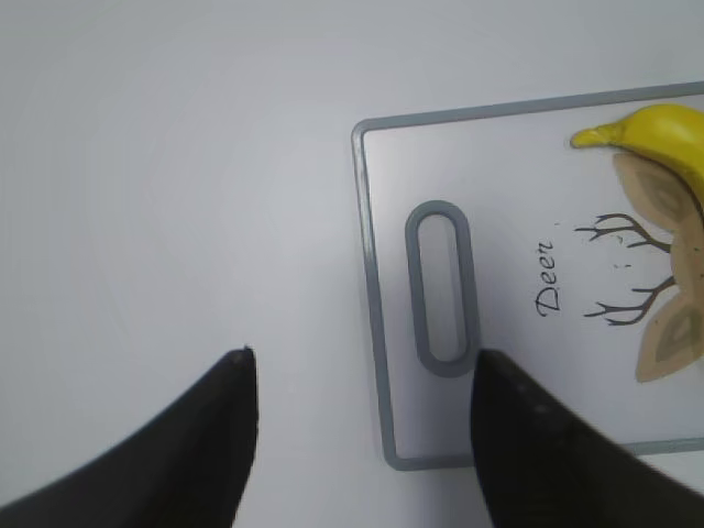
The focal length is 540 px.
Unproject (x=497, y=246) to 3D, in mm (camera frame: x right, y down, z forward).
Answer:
(90, -1, 342)

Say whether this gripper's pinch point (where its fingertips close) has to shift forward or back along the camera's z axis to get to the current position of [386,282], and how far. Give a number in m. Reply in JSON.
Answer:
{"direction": "forward", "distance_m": 0.229}

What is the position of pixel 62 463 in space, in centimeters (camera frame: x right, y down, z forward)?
(-20.1, 14.8, 37.4)

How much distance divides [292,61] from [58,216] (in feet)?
0.623

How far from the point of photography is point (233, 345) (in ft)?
1.189

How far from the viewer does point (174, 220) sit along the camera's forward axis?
364mm

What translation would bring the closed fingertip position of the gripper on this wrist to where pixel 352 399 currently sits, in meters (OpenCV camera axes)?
(-0.004, 0.067, 0.236)

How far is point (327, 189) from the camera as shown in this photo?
1.162 ft

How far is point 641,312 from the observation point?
0.335 metres

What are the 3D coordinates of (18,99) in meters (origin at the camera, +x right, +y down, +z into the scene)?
(-0.230, -0.102, 0.371)

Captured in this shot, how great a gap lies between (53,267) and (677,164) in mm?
399

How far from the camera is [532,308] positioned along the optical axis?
34.1 centimetres

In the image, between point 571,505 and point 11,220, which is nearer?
point 571,505

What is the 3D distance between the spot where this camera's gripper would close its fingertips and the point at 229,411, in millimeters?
35

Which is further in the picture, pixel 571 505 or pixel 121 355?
pixel 121 355

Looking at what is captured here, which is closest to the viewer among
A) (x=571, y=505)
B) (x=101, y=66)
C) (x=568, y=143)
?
(x=571, y=505)

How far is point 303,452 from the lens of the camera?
0.360m

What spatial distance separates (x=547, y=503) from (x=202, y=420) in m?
0.054

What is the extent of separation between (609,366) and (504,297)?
0.077 metres

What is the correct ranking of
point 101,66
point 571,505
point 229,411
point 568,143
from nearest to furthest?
point 571,505 < point 229,411 < point 568,143 < point 101,66

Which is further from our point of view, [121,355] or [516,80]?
[121,355]

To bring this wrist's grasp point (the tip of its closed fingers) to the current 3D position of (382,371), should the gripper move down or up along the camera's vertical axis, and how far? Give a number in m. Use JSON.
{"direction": "down", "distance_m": 0.048}

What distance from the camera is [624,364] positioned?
33.7 cm

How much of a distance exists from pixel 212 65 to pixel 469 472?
0.315 metres

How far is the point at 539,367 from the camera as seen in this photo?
1.122 feet

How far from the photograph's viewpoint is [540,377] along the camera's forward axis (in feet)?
1.122

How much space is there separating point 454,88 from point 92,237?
26.0 cm
